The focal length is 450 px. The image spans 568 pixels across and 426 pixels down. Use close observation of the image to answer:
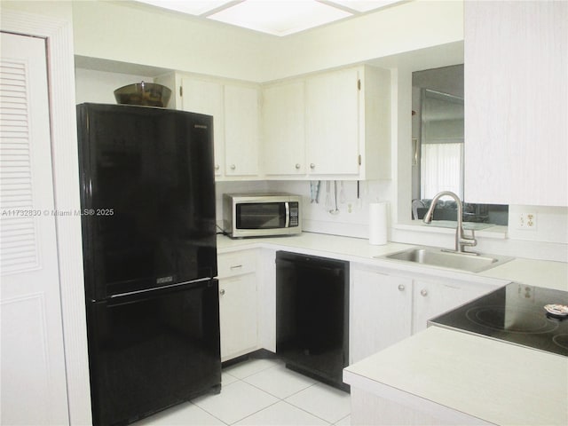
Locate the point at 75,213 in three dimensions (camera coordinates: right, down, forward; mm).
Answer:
(-987, 2, 2150)

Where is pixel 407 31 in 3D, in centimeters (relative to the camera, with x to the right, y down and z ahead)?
(73, -106, 266)

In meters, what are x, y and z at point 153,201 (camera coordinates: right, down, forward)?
(-0.70, -0.06, 2.45)

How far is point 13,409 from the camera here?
2035 millimetres

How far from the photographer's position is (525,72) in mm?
971

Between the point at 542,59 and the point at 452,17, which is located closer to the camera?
the point at 542,59

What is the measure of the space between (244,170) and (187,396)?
5.34 ft

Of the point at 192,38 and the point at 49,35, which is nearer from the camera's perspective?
the point at 49,35

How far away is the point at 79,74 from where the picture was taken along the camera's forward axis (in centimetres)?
291

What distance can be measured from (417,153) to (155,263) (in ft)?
7.04

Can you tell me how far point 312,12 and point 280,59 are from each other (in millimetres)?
1253

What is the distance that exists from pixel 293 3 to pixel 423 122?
211cm

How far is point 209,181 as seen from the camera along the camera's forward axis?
272 centimetres

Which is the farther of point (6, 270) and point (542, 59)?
point (6, 270)

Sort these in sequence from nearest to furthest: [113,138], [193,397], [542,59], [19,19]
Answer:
1. [542,59]
2. [19,19]
3. [113,138]
4. [193,397]

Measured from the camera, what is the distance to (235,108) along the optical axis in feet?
11.1

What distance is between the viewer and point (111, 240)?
2.30m

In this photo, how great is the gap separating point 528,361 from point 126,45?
8.86 ft

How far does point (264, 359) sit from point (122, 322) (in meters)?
1.29

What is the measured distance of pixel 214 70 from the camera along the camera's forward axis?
3.22 metres

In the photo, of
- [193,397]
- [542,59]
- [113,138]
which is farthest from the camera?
[193,397]

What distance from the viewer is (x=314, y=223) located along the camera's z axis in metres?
3.68

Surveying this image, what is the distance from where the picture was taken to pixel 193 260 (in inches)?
104
